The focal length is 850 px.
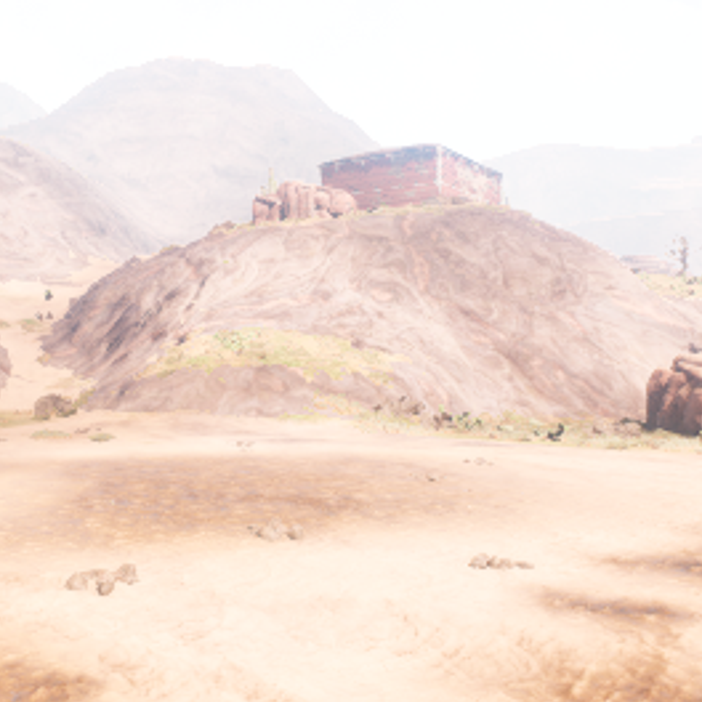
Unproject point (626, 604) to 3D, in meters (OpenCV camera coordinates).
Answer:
(1.94, 1.83, 6.75)

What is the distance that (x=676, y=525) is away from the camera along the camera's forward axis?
10.8 m

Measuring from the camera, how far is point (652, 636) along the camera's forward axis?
19.5 feet

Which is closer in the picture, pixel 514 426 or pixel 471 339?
pixel 514 426

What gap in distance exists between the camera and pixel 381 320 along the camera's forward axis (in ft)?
97.1

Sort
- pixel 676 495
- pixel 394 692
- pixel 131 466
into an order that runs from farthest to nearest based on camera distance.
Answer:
pixel 131 466 → pixel 676 495 → pixel 394 692

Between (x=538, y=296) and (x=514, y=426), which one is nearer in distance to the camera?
(x=514, y=426)

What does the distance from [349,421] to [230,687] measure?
17.4 m

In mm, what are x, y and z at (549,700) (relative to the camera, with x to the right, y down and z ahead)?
(1072, 1968, 5204)

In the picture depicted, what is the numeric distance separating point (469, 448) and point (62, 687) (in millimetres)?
14884

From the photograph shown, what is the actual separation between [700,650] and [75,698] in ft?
12.4

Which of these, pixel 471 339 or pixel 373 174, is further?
pixel 373 174

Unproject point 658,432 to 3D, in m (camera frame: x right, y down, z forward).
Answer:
(7.27, 1.91, 22.42)

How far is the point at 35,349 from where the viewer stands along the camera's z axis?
1425 inches

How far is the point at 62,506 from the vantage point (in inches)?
422

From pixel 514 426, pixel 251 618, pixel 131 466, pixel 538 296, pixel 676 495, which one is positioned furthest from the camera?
pixel 538 296

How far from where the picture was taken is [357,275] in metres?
31.9

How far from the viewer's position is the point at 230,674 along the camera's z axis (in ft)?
17.3

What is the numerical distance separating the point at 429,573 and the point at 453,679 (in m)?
2.34

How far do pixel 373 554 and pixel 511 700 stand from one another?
11.6 feet

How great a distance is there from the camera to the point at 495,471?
1532 cm

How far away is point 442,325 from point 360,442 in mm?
10736

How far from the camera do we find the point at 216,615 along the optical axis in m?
6.44
